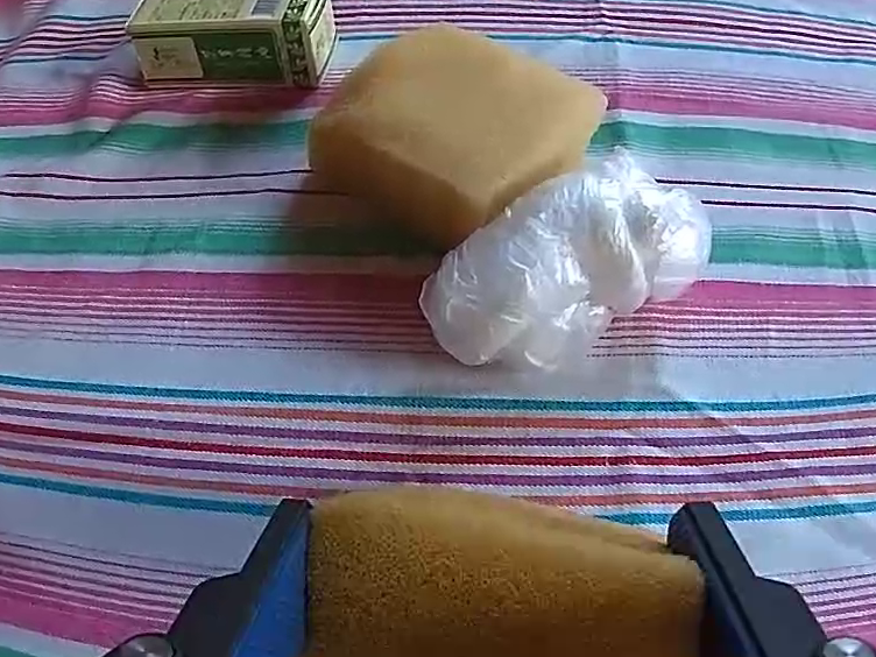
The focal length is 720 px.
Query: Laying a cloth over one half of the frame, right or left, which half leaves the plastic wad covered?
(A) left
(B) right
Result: B
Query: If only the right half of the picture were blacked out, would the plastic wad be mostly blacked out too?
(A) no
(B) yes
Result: B
